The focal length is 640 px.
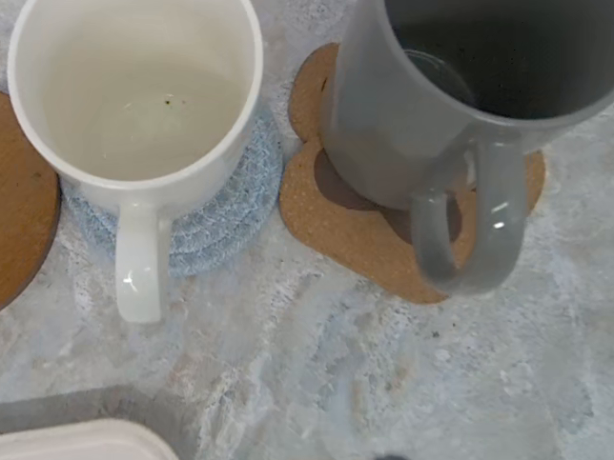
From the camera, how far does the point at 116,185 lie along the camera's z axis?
184 mm

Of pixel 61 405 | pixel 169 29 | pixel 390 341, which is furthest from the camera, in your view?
pixel 390 341

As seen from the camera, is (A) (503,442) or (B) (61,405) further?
(A) (503,442)

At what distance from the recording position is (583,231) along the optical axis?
1.051ft

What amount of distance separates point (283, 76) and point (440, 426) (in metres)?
0.158

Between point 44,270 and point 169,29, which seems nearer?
point 169,29

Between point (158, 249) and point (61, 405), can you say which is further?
point (61, 405)

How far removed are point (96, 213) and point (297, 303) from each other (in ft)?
0.319

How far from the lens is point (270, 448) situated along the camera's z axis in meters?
0.283

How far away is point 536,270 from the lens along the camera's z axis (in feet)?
1.031

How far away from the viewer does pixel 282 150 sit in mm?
303

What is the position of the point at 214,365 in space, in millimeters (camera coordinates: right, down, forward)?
(-42, 54, 285)

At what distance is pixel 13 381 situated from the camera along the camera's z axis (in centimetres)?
27.0

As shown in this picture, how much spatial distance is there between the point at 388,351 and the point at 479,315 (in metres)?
0.043

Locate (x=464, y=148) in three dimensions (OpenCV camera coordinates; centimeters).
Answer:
(4.7, -2.5, 21.3)

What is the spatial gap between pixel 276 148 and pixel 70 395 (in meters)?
0.137

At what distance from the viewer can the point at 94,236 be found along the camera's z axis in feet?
0.922

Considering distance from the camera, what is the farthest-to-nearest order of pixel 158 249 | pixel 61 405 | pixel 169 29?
pixel 61 405, pixel 169 29, pixel 158 249

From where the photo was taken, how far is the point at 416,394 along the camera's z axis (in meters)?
0.297

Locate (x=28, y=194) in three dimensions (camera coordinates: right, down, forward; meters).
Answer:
(-0.126, -0.014, 0.273)

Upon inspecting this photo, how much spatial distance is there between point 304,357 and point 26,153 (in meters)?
0.150

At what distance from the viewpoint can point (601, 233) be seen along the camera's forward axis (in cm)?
32.1

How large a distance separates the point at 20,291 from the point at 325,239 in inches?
5.37
